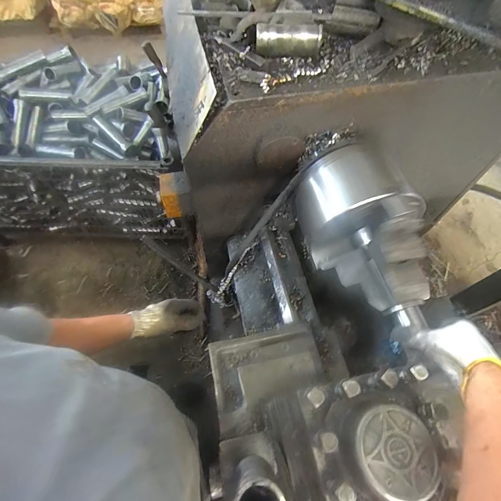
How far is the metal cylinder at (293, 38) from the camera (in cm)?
49.3
